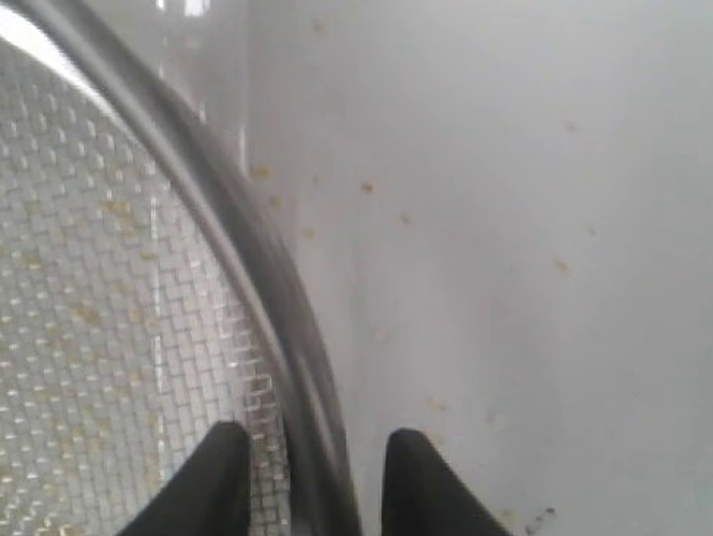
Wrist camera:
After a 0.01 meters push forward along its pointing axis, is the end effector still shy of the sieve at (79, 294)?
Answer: yes
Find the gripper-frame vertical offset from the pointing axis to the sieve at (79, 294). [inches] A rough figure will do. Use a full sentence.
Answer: The gripper's vertical error to the sieve at (79, 294), expressed in its own frame, is 1 inch up.
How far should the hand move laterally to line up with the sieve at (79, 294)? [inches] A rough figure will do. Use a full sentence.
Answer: For the fingers to line up with the sieve at (79, 294), the hand should shift 2 inches left.
